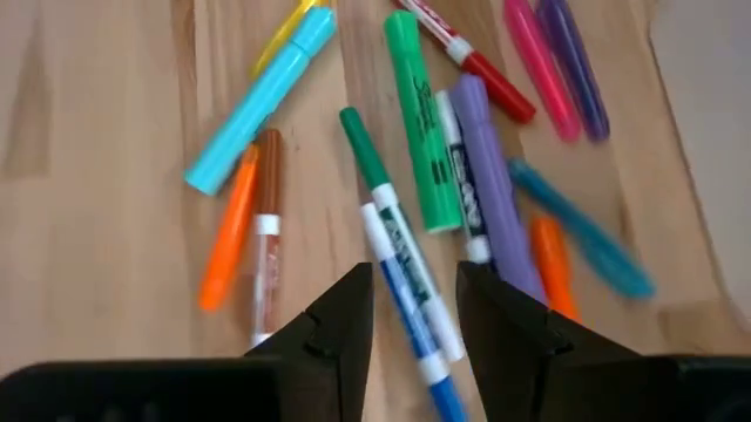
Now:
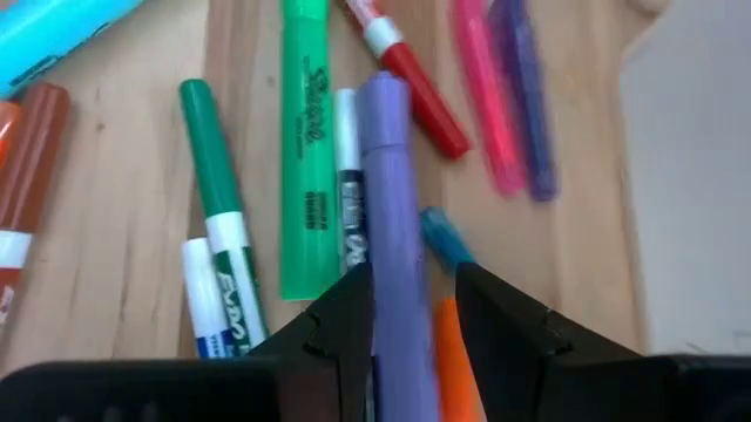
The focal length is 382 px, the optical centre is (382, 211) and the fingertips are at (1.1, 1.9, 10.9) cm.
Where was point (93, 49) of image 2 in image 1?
[285, 103]
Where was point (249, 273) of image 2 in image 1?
[403, 218]
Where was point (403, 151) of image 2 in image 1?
[487, 125]
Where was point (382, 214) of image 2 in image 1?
[481, 167]
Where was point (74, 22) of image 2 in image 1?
[276, 91]
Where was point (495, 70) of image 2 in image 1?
[547, 48]
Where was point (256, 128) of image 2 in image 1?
[388, 129]
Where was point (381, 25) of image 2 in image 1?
[458, 42]
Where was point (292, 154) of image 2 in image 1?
[417, 140]
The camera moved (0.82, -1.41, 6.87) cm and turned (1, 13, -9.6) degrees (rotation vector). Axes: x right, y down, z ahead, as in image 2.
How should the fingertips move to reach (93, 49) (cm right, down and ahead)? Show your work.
Match in image 1: (285, 103)
Lens distortion: small
With the camera's turn undone = (285, 103) rotated by (-1, -13, 9.6) degrees = (208, 78)
Parallax in x = 208 - 93 = 115 px
Pixels from centre = 208 - 382 = -174 px
Depth = (focal length * move right - pixels from centre * move ahead) / parallax = (382 * 0.82 - (-174) * 6.87) / 115 = (313.24 - (-1195.38)) / 115 = 1508.62 / 115 = 13.1 cm
Right of the camera ≈ -10.1 cm
Down from the camera ≈ -5.6 cm
Offset = (right, down, depth) - fingertips = (-10.1, -5.6, 13.1) - (1.1, 1.9, 10.9) = (-11.2, -7.5, 2.2) cm
Between the fingers? no
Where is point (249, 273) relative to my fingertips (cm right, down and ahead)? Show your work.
Match in image 1: (403, 218)
Lens distortion: small
With the camera's turn undone = (403, 218) rotated by (-1, -13, 9.6) degrees = (314, 221)
Parallax in x = 314 - 249 = 65 px
Pixels from centre = 314 - 382 = -68 px
Depth = (focal length * move right - pixels from centre * move ahead) / parallax = (382 * 0.82 - (-68) * 6.87) / 65 = (313.24 - (-467.16)) / 65 = 780.4 / 65 = 12.0 cm
Right of the camera = (x - centre x) * depth / focal length = (249 - 382) * 12.0 / 382 = -4.2 cm
Down from the camera = (y - centre y) * depth / focal length = (273 - 211) * 12.0 / 382 = 1.9 cm
Offset = (right, down, depth) - fingertips = (-4.2, 1.9, 12.0) - (1.1, 1.9, 10.9) = (-5.3, 0.0, 1.1) cm
Between the fingers? no
